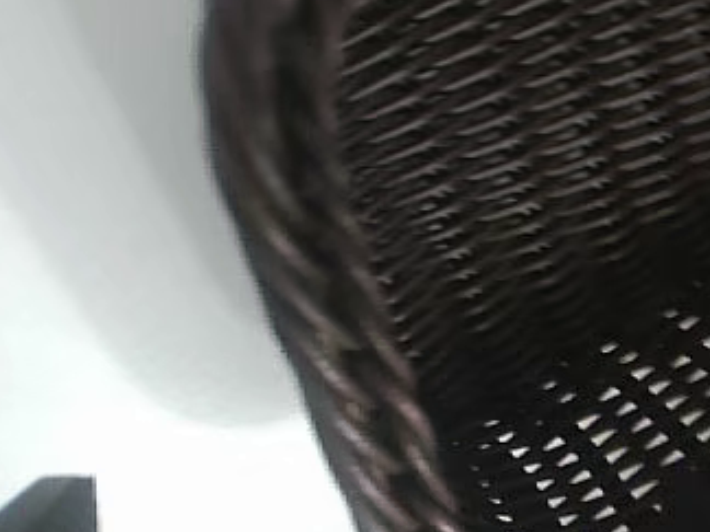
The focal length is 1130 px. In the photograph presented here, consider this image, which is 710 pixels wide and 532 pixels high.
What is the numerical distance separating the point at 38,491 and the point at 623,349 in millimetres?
215

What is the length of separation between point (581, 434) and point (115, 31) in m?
0.15

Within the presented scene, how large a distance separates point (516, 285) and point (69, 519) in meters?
0.18

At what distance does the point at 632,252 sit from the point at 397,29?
0.09m

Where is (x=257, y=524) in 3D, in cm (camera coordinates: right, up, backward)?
(-2.5, -6.7, -29.3)

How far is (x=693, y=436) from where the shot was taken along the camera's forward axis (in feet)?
0.94

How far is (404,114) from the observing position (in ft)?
0.83

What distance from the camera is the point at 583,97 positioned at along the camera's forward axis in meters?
0.27

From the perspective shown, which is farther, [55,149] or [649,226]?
[649,226]

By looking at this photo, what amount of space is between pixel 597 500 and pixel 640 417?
0.03 metres

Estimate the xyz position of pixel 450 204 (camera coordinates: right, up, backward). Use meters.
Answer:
(0.023, 0.014, -0.266)

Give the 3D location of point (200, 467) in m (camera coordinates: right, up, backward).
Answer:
(-0.038, -0.050, -0.280)

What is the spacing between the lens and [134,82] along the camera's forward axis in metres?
0.24

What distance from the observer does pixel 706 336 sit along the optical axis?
309mm

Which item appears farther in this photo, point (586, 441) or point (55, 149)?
point (586, 441)

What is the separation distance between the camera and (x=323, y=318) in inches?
6.60

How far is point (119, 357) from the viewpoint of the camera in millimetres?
261

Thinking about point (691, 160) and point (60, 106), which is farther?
point (691, 160)

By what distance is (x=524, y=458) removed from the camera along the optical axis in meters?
0.28

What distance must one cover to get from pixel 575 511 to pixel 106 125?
0.14 meters

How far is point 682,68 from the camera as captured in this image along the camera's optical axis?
281 millimetres
